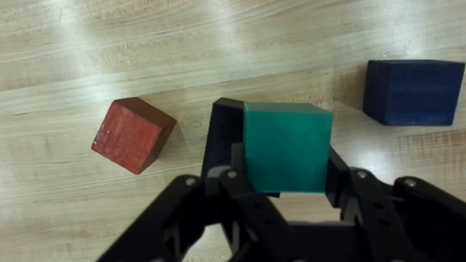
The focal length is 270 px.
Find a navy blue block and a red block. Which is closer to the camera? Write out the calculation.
Navy blue block: pixel (413, 86), depth: about 20.2 cm
Red block: pixel (136, 128), depth: about 23.3 cm
Compare the depths: 20.2 < 23.3
Answer: navy blue block
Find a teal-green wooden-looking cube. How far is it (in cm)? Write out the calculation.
Location: (287, 134)
Edge pixels: (245, 147), (329, 149)
Apparent size = sqrt((329 - 245)^2 + (149 - 147)^2) = 84 px
Physical size: about 4.5 cm
Distance from the camera = focal length * physical size / apparent size = 270 * 4.5 / 84 = 14.5 cm
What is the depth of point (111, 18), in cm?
26.7
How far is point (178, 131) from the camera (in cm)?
28.5
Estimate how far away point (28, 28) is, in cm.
27.6
